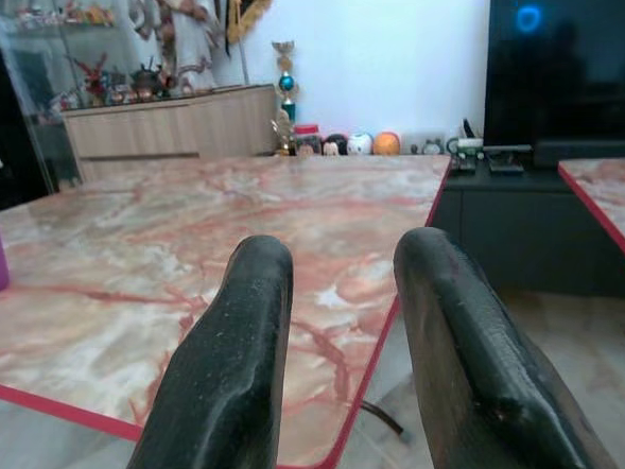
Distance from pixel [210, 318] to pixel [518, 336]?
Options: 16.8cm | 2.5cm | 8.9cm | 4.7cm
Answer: 4.7cm
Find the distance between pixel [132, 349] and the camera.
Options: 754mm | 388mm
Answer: 388mm
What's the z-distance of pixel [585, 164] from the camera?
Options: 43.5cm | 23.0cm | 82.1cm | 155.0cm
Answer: 82.1cm
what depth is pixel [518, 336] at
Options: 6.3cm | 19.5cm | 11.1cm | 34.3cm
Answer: 6.3cm
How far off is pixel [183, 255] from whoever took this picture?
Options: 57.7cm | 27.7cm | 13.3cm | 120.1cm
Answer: 57.7cm
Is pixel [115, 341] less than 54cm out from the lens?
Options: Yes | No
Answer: Yes
